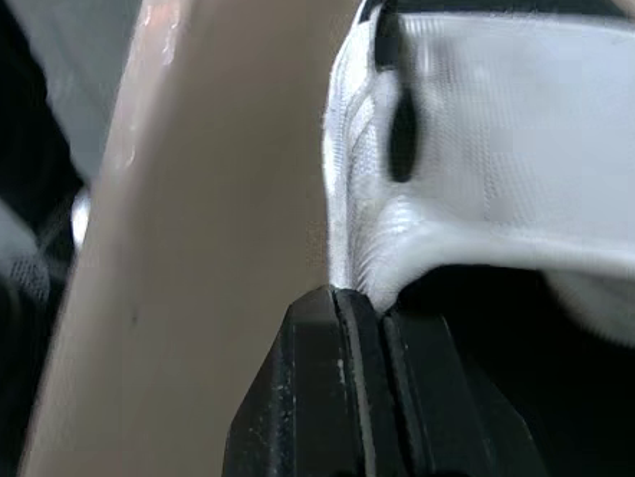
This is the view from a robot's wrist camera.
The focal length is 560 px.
1. What's the as-the-crow-flies distance from the surface at (x=242, y=433) to the surface at (x=405, y=153)? Roughly is fine. Answer in a sentence.
The surface at (x=405, y=153) lies at a distance from the surface at (x=242, y=433) of about 5 cm.
2. How distant is the surface at (x=119, y=170) from the surface at (x=372, y=410)? Roughly is fine. Answer in a sentence.
Measured in 3D, the distance from the surface at (x=372, y=410) to the surface at (x=119, y=170) is 20 cm.
3. How far is the surface at (x=154, y=40) to the surface at (x=118, y=147)? Roughly is fine. Answer in a sentence.
Taking depth into account, the surface at (x=154, y=40) and the surface at (x=118, y=147) are 7 cm apart.
4. What's the z-distance of the surface at (x=242, y=433) from the camera? Roughly is fine. Answer in a sentence.
The surface at (x=242, y=433) has a depth from the camera of 6 cm.
5. Tell me the distance from the camera to the surface at (x=118, y=147). Roughly is fine. Tell me briefly.
The surface at (x=118, y=147) sits 24 cm from the camera.
6. Which of the surface at (x=154, y=40) and the surface at (x=372, y=410) is at the front, depth-wise? Answer in a sentence.
Out of the surface at (x=154, y=40) and the surface at (x=372, y=410), closest to the camera is the surface at (x=372, y=410).
7. camera to the surface at (x=35, y=454) distance pls
Roughly is fine. Answer in a sentence.
Seen from the camera, the surface at (x=35, y=454) lies at a depth of 17 cm.
8. Would the surface at (x=405, y=153) be farther from the viewpoint than the surface at (x=119, y=170)? (Y/N)
N.
